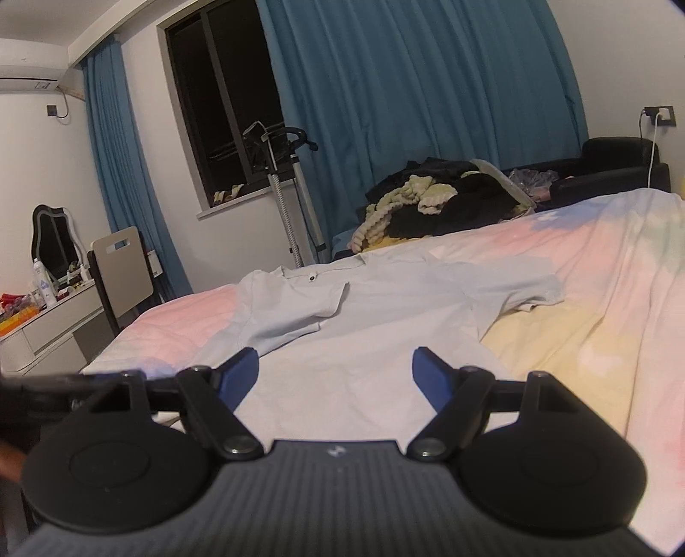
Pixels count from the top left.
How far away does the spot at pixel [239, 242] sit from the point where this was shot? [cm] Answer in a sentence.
From the viewpoint of this photo, the spot at pixel [239, 242] is 185.4 centimetres away.

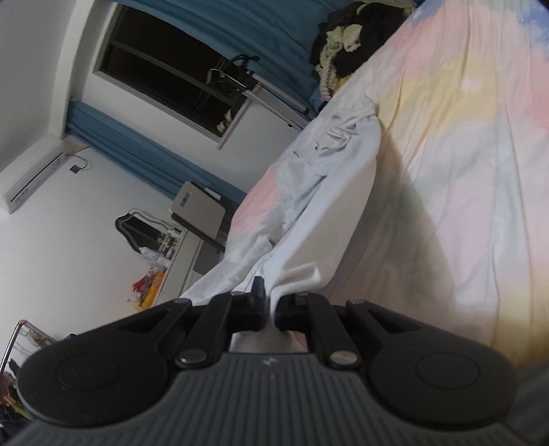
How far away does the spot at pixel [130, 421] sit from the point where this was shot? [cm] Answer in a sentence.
From the viewpoint of this photo, the spot at pixel [130, 421] is 3.5 centimetres away.

